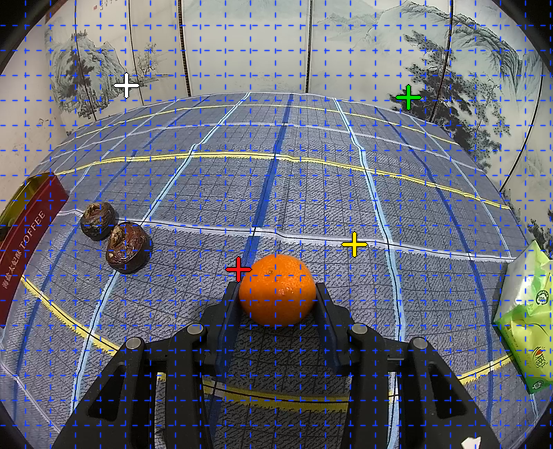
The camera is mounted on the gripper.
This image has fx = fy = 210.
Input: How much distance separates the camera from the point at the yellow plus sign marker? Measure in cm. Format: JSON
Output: {"value_cm": 15.0}
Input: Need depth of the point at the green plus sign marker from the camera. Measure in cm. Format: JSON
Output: {"value_cm": 53.5}
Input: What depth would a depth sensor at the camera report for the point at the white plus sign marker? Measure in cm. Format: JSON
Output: {"value_cm": 79.0}
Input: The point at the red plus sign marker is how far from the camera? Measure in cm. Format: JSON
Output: {"value_cm": 13.8}
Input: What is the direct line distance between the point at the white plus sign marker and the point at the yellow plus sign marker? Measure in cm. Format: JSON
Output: {"value_cm": 144.7}
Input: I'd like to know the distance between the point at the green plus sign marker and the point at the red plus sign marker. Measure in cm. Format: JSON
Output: {"value_cm": 82.5}
